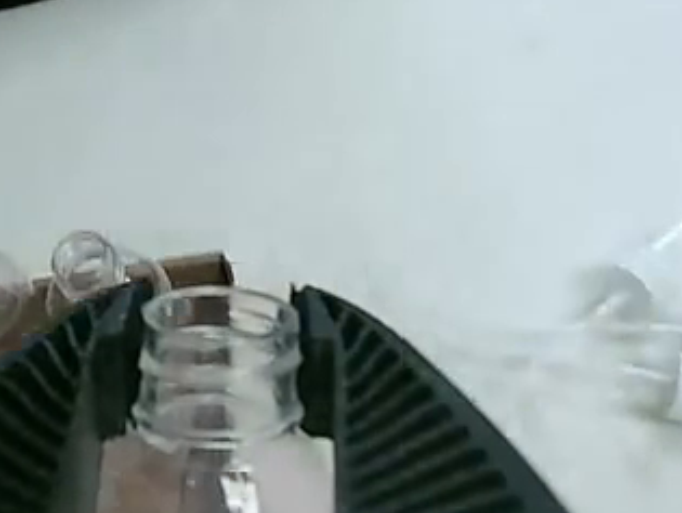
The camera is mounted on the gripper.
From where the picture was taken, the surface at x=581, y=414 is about 38.0 centimetres away.
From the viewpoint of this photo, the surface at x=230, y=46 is 49.5 centimetres away.
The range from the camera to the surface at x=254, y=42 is 49.6 centimetres.
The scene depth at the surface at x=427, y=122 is 45.8 centimetres.
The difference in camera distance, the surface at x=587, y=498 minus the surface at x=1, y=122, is -11.5 centimetres.
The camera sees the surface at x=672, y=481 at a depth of 36.4 centimetres.
